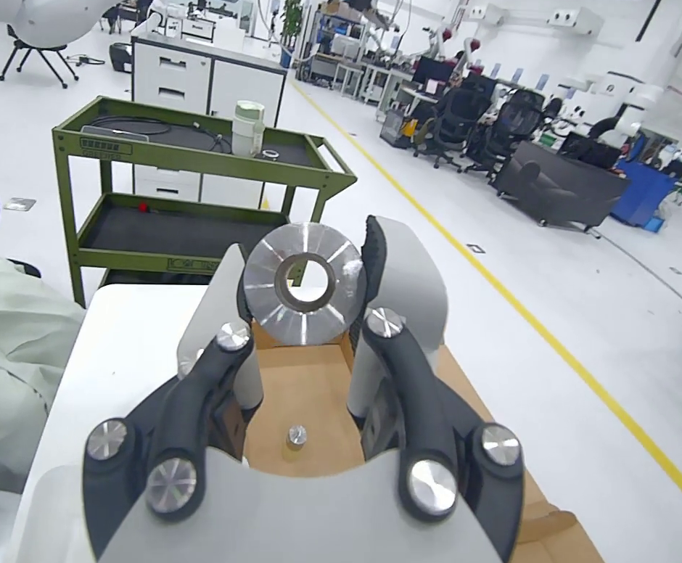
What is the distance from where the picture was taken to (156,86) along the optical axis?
1.539 metres

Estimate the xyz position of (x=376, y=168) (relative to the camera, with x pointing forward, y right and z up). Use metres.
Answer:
(3.587, 0.344, 1.178)

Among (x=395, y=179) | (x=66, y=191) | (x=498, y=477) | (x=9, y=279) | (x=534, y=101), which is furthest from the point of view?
(x=534, y=101)

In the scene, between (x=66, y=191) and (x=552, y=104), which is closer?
(x=66, y=191)

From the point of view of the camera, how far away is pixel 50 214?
5.210 feet

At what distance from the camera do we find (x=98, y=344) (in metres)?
0.533

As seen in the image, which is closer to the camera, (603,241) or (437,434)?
(437,434)

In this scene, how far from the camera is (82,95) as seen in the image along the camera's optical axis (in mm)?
2989

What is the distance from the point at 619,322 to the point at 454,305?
1368 millimetres

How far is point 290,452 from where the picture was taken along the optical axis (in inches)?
19.33

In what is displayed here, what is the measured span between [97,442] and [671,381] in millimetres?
2860

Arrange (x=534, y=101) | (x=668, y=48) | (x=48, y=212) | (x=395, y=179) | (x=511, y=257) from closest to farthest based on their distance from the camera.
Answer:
(x=48, y=212) < (x=511, y=257) < (x=395, y=179) < (x=534, y=101) < (x=668, y=48)

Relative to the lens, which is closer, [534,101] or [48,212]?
[48,212]

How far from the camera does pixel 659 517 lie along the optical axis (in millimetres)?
1306

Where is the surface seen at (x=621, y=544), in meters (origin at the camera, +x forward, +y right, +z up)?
(1.183, 0.931, -0.876)

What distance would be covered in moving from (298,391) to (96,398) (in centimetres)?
28.9

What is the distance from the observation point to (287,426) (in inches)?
20.32

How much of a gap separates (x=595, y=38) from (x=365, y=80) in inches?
150.69

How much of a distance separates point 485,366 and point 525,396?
200mm

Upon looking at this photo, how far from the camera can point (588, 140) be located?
346.8 cm

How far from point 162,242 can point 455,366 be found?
90.0cm

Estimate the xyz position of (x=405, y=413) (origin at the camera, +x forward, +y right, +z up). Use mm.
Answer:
(74, 13, -27)

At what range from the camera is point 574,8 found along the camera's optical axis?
5.413m
